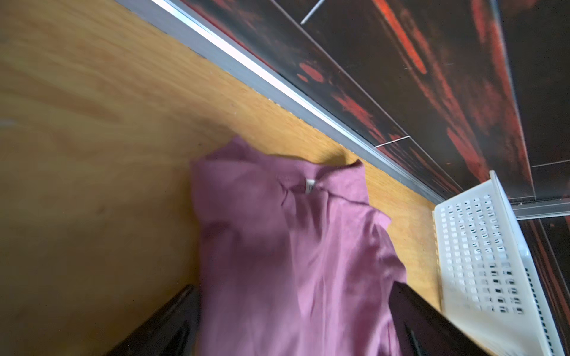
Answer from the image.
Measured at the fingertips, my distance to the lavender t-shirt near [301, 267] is 4.6 cm.
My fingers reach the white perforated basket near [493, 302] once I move 27.3 cm right, 17.0 cm down and 10.4 cm forward.
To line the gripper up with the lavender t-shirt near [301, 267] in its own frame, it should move 0.9 cm right and 2.7 cm down.
